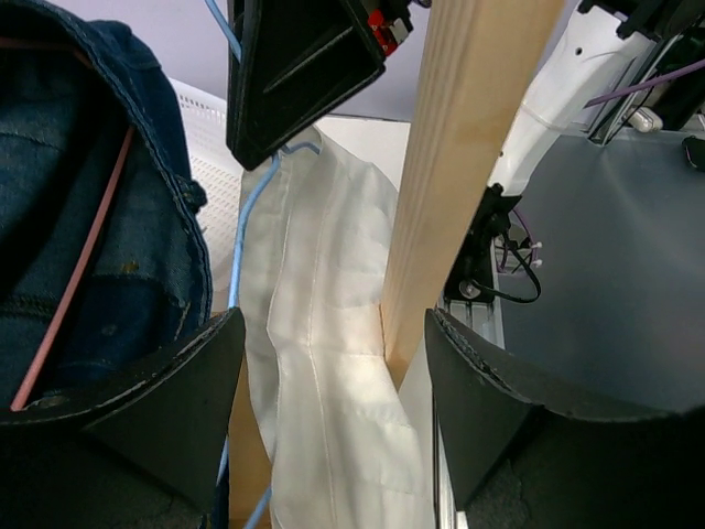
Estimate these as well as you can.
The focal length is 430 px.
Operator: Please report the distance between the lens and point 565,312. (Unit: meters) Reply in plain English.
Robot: It's roughly 0.599m from the lens.
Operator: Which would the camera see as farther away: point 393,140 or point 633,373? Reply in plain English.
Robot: Point 393,140 is the farther one.
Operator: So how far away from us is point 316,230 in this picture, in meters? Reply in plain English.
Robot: Maybe 0.287m.
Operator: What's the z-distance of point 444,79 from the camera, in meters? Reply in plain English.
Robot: 0.113m from the camera.
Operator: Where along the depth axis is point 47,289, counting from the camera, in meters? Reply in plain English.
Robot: About 0.184m.
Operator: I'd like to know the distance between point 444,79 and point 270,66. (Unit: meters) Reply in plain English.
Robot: I'd say 0.107m.
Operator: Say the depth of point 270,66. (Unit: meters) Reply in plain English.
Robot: It's 0.192m away.
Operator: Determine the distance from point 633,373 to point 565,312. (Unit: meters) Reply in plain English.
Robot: Roughly 0.110m.
